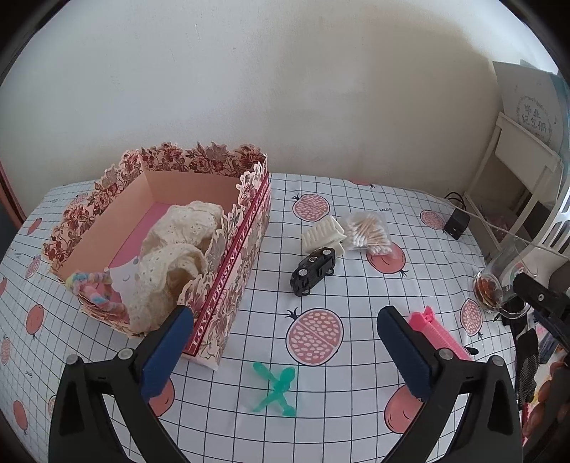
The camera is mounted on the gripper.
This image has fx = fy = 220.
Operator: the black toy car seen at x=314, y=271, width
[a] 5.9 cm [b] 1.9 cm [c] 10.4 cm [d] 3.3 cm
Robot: d
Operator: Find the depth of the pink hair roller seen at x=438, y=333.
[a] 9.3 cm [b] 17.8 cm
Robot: b
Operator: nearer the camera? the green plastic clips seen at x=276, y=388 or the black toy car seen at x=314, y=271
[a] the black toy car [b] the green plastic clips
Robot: b
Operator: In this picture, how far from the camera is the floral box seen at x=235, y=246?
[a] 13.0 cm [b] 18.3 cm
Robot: b
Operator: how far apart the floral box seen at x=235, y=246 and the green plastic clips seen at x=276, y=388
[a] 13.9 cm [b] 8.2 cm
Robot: a
